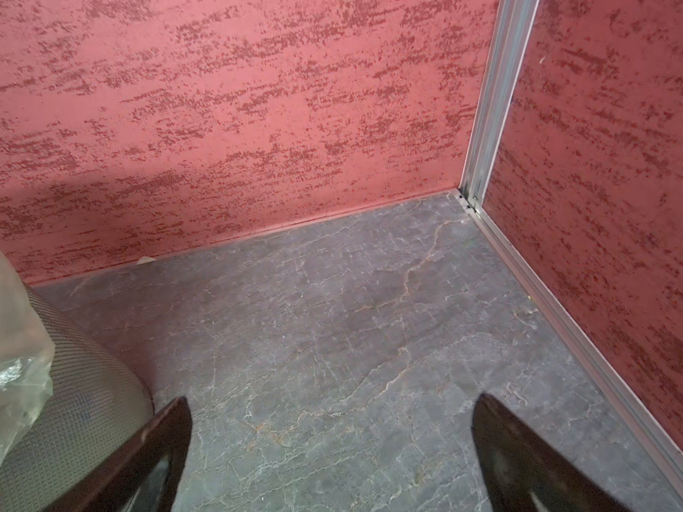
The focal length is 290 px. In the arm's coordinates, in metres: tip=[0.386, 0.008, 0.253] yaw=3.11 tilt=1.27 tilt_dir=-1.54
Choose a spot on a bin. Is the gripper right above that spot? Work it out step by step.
Bin: pixel (91, 399)
Going straight down, the gripper lands at: (372, 508)
Offset right in the image ≈ -0.234 m
Offset up in the image ≈ 0.065 m
Image right, in the arm's axes = (cos(yaw), sin(yaw)) = (cos(3.11), sin(3.11)) = (-1.000, 0.032)
Image up, in the arm's axes = (-sin(yaw), cos(yaw)) = (-0.032, -1.000)
Move = offset right * image right + offset up * image up = -0.234 * (-1.000, 0.032) + 0.065 * (-0.032, -1.000) = (0.232, -0.072) m
New position = tip + move = (0.386, 0.008) + (0.232, -0.072) = (0.618, -0.064) m
Distance to move = sqrt(0.232^2 + (-0.072)^2) = 0.243 m
Lined up (within 0.02 m)? 0.243 >= 0.02, so no
